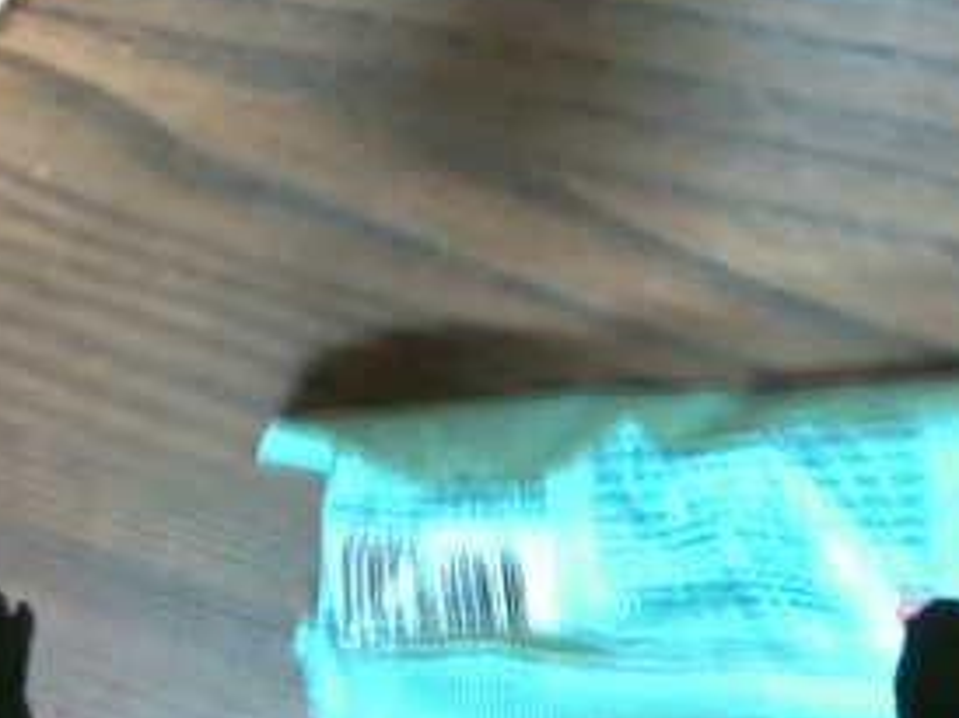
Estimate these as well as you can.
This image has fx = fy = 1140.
### Could you tell me how long the barcode is in the real world? Use centimetres. Number only.
2.2

### What's the camera's distance to the barcode? Use centimetres. Number only.
13.5

### From the camera, how far is the teal packet? Use centimetres. Number only.
13.3

